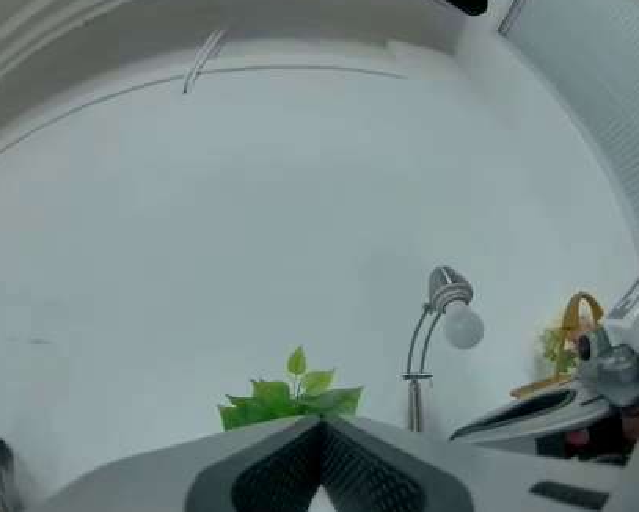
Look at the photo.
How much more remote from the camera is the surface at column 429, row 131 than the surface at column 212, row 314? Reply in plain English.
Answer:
The camera's distance to the surface at column 429, row 131 is greater than its distance to the surface at column 212, row 314 by 0.301 m.
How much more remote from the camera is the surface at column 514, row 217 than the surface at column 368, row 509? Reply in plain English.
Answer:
The camera's distance to the surface at column 514, row 217 is greater than its distance to the surface at column 368, row 509 by 0.618 m.
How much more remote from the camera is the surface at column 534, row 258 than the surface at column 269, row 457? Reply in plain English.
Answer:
The camera's distance to the surface at column 534, row 258 is greater than its distance to the surface at column 269, row 457 by 0.557 m.
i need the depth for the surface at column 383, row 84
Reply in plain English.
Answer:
From the lens, the surface at column 383, row 84 is about 0.886 m away.
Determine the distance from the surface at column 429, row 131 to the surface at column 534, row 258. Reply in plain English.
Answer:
Straight-line distance, the surface at column 429, row 131 to the surface at column 534, row 258: 0.558 m.
